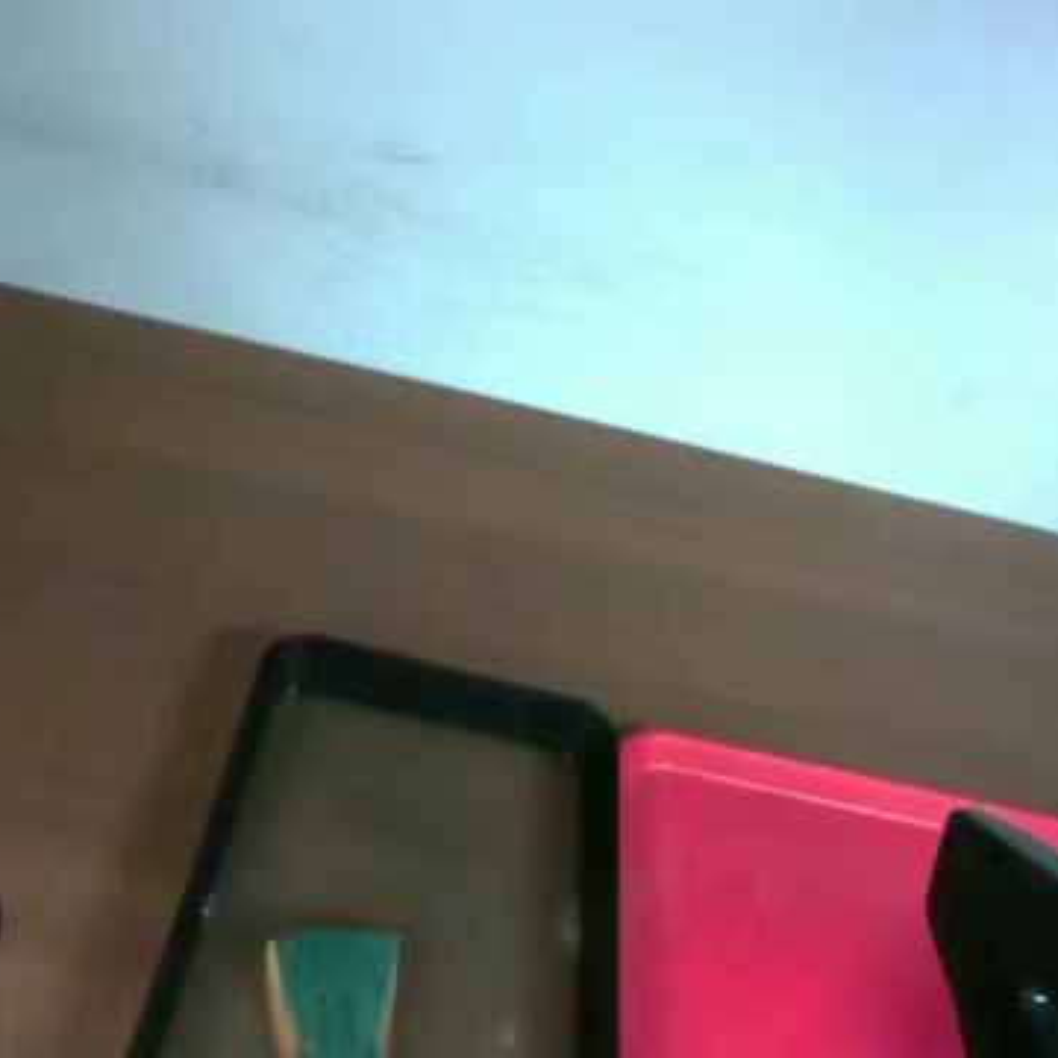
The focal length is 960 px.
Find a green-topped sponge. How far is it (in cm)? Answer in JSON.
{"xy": [327, 965], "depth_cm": 38.6}
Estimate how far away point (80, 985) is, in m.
0.386
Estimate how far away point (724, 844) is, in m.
0.506
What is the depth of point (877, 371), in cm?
70.9
